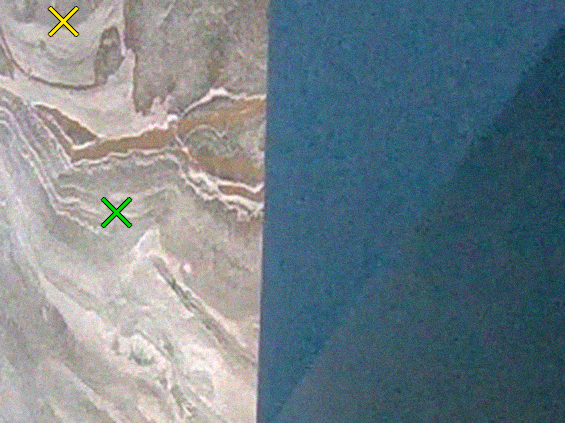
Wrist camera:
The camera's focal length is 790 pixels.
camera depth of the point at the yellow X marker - 5.3 inches
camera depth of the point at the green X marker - 5.1 inches
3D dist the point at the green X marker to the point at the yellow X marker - 1.3 inches
